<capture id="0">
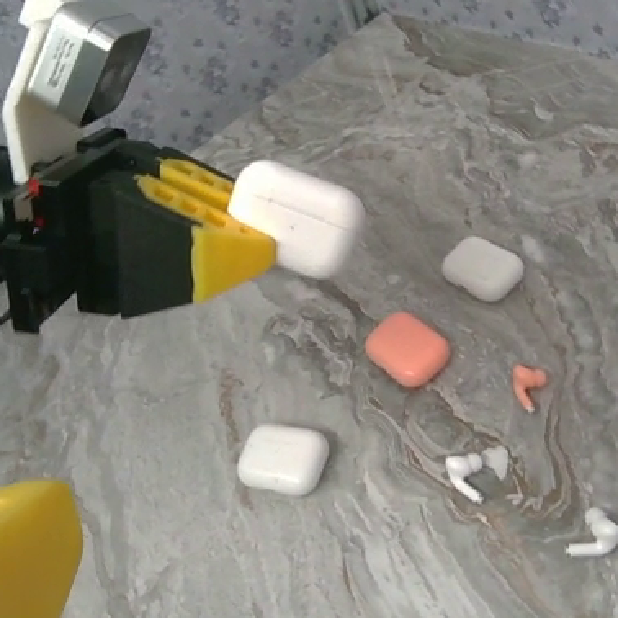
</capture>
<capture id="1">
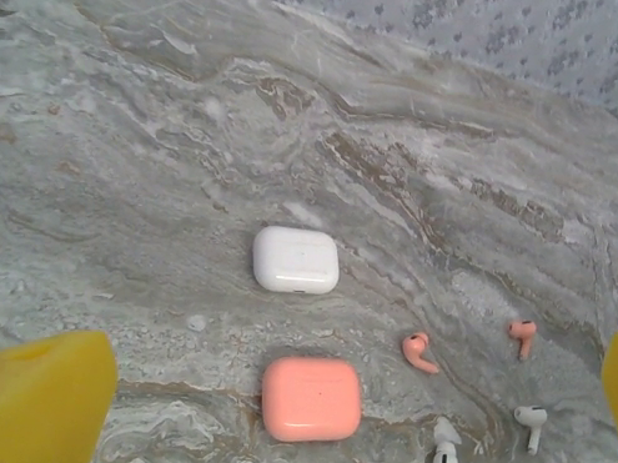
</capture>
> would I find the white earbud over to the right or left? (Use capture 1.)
right
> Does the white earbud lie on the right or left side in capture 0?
right
